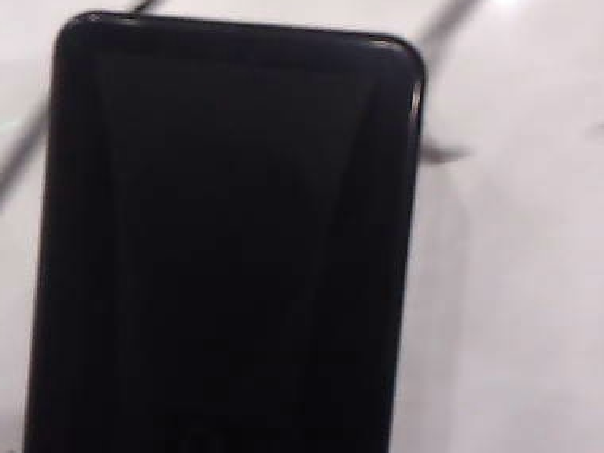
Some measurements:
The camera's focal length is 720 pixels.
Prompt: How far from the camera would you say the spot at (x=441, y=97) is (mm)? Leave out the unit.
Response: 117

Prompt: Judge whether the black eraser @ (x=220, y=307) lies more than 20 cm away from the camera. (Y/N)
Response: N

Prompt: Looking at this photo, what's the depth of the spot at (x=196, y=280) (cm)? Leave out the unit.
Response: 8.8

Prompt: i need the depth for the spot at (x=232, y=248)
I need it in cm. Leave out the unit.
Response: 8.8

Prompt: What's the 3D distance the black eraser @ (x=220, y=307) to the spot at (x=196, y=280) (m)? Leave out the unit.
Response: 0.004

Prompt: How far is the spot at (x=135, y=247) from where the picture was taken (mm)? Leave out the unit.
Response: 88

